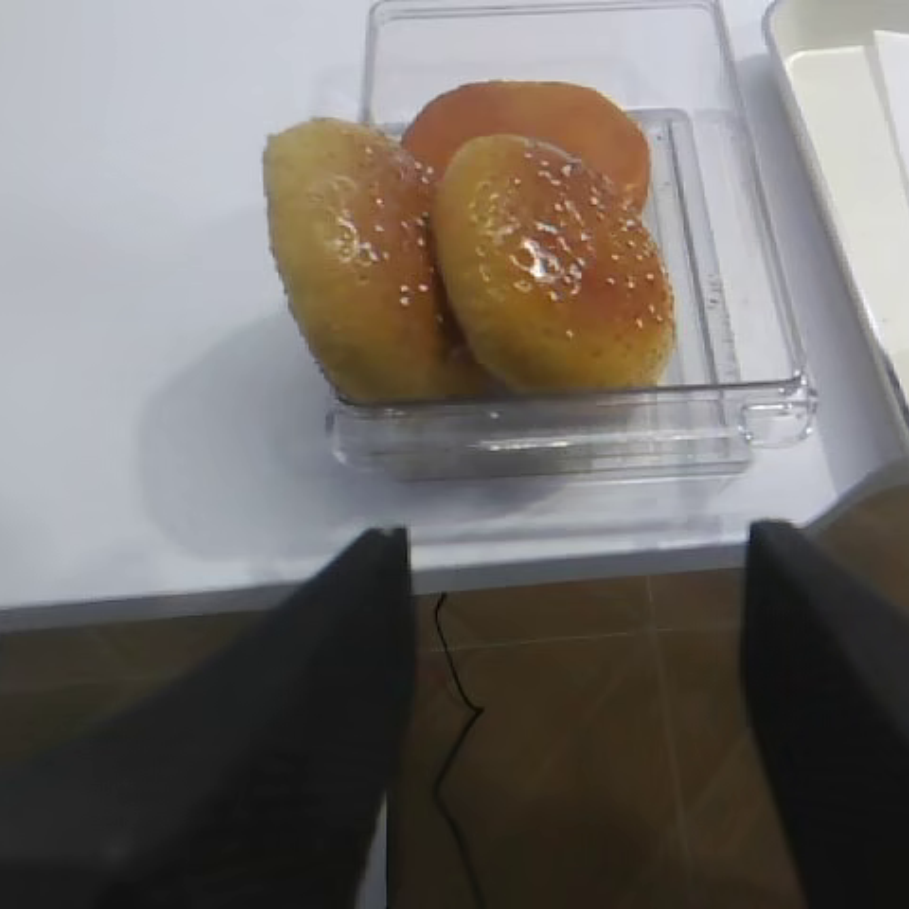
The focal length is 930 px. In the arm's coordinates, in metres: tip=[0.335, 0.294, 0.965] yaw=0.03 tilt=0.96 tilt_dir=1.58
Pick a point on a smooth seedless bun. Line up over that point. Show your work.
Smooth seedless bun: at (527, 118)
Going straight down, the gripper lands at: (556, 825)
Error right in the picture ≈ -0.010 m
Error up in the picture ≈ 0.246 m
Picture right, in the arm's axes = (cos(yaw), sin(yaw)) = (cos(0.03), sin(0.03)) = (1.000, 0.030)
Picture up, in the arm's axes = (-sin(yaw), cos(yaw)) = (-0.030, 1.000)
Move = error right × picture right + error up × picture up = -0.010 × (1.000, 0.030) + 0.246 × (-0.030, 1.000) = (-0.017, 0.246) m
Goal = tip + move = (0.335, 0.294) + (-0.017, 0.246) = (0.318, 0.540) m
Distance to move = √((-0.017)² + 0.246²) = 0.247 m
Lined up already (within 0.02 m)? 0.247 ≥ 0.02, so no
